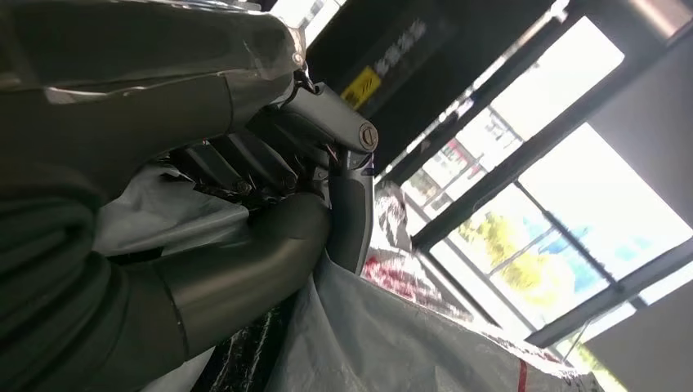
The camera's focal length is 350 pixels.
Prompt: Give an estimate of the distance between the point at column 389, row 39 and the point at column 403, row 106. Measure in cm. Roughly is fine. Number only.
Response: 7

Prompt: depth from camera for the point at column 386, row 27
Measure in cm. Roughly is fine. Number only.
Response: 34

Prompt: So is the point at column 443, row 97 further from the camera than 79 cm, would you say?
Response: Nope.

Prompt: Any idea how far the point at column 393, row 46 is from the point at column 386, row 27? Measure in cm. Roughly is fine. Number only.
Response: 2

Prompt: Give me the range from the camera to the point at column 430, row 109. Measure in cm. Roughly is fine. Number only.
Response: 35

